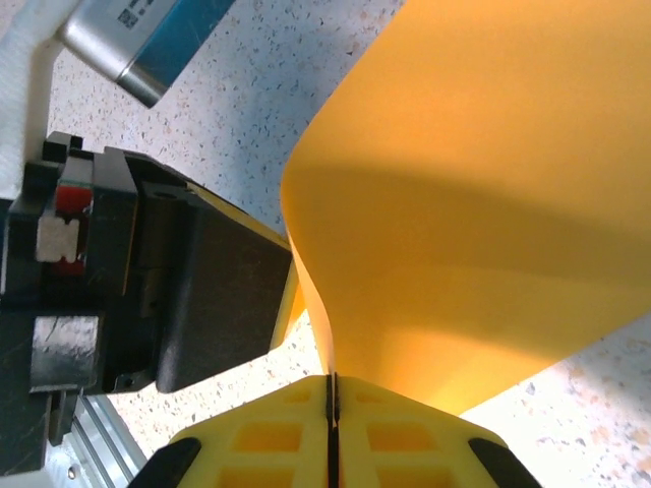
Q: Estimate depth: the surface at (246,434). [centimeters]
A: 6.8 cm
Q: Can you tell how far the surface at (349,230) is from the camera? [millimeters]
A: 155 mm
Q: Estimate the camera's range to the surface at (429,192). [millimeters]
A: 137 mm
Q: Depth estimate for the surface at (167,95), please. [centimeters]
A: 23.4 cm
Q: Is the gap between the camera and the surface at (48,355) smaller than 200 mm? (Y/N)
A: Y
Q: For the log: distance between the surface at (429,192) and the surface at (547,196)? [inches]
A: 1.4 in
